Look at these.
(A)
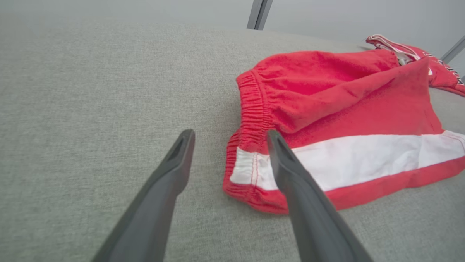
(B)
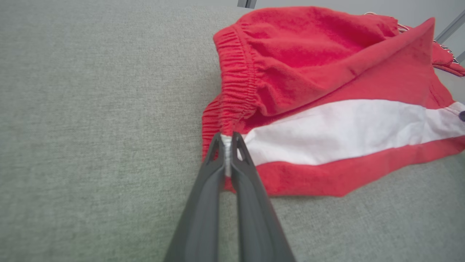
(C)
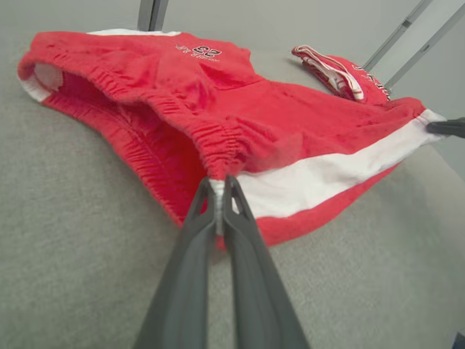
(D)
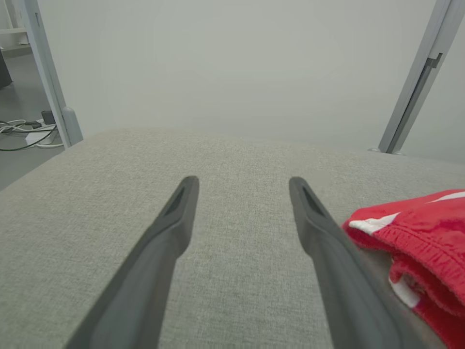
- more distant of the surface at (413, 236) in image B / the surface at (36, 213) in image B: The surface at (413, 236) in image B
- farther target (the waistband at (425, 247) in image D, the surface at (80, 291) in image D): The surface at (80, 291) in image D
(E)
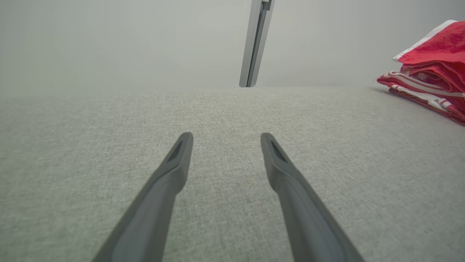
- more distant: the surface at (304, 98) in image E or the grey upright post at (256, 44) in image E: The grey upright post at (256, 44) in image E
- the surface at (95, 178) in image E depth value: 0.119 meters
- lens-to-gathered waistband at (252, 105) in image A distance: 0.136 meters
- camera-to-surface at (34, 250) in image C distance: 0.124 meters
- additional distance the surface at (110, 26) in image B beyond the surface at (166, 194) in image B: 0.091 meters
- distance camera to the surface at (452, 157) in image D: 0.622 meters
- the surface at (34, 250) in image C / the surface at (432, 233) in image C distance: 0.397 meters
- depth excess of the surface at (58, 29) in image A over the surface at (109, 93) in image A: 0.064 meters
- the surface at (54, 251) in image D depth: 0.206 meters
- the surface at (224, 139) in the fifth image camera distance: 0.167 meters
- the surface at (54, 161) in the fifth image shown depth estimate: 0.129 meters
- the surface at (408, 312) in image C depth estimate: 0.215 meters
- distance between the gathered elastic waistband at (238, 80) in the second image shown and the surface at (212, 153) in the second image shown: 0.045 meters
